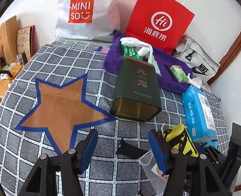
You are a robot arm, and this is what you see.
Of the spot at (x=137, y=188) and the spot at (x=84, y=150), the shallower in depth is the spot at (x=84, y=150).
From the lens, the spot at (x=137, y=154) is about 6 in away.
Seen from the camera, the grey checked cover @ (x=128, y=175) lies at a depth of 5 in.
